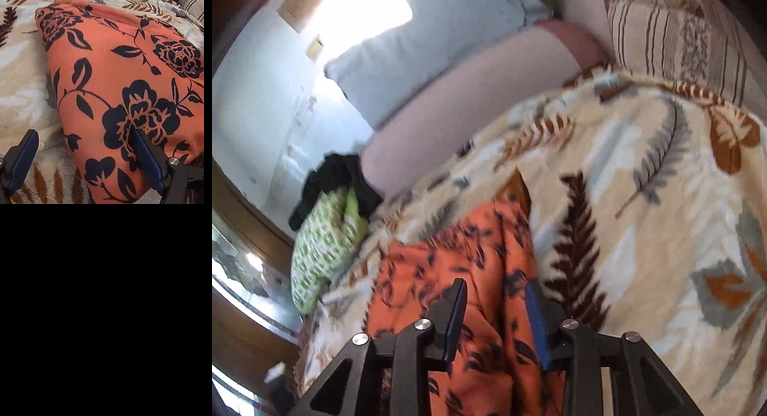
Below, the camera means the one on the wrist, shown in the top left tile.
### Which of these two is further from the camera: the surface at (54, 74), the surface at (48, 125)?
the surface at (48, 125)

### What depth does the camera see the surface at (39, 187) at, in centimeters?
around 11.1 cm

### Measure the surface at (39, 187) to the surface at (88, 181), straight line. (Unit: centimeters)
around 5.3 cm

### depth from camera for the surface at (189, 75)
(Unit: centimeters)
around 16.3 cm

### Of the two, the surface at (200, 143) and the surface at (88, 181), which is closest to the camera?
the surface at (88, 181)

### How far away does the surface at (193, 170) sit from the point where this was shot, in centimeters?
around 7.2 cm

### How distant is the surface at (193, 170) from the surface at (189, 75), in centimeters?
around 12.9 cm

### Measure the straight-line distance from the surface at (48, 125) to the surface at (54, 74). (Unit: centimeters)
around 5.6 cm

